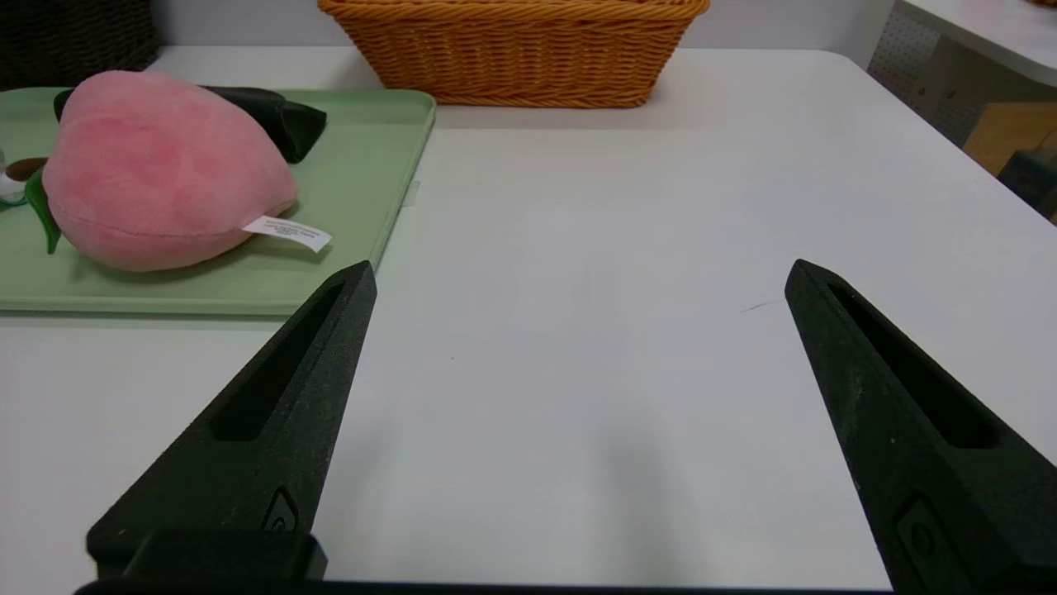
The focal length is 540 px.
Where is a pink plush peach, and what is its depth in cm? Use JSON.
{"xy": [160, 168], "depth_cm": 24.3}
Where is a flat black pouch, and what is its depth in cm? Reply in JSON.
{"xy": [282, 120], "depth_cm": 35.6}
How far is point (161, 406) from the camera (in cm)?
22.2
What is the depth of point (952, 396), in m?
0.080
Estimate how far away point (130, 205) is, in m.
0.236
